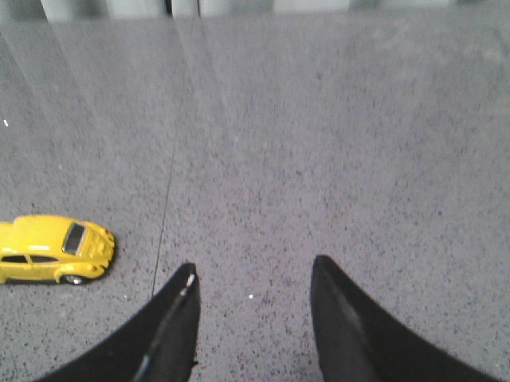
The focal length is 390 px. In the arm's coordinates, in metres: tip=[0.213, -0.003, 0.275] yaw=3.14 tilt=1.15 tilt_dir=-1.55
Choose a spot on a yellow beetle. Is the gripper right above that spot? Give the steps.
Yellow beetle: at (43, 247)
Where the gripper would land: below the picture
Gap right in the picture ≈ -0.162 m
Gap up in the picture ≈ 0.109 m
Picture right, in the arm's axes = (cos(yaw), sin(yaw)) = (cos(3.14), sin(3.14)) = (-1.000, 0.002)
Picture up, in the arm's axes = (-sin(yaw), cos(yaw)) = (-0.002, -1.000)
Move = gap right × picture right + gap up × picture up = -0.162 × (-1.000, 0.002) + 0.109 × (-0.002, -1.000) = (0.162, -0.109) m
Goal = tip + move = (0.213, -0.003) + (0.162, -0.109) = (0.375, -0.112) m
Length of the move = √(0.162² + (-0.109)²) = 0.195 m
Lined up (within 0.02 m)? 0.195 ≥ 0.02, so no
